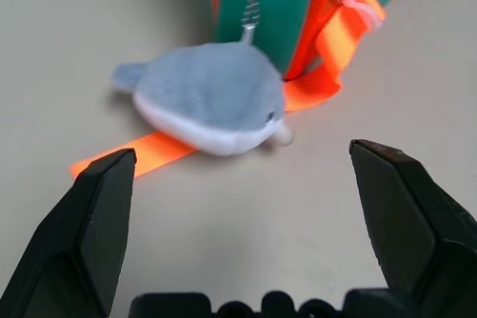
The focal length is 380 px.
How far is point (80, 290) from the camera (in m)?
0.082
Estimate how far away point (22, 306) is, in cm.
6.6
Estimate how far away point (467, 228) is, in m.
0.077
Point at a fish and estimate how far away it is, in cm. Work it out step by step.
Location: (210, 94)
Edges: (148, 122), (280, 79)
Size in pixels = sqrt((280 - 148)^2 + (122 - 79)^2) = 139 px
Physical size: about 8.0 cm
Distance from the camera = focal length * physical size / size in pixels = 380 * 8.0 / 139 = 21.9 cm
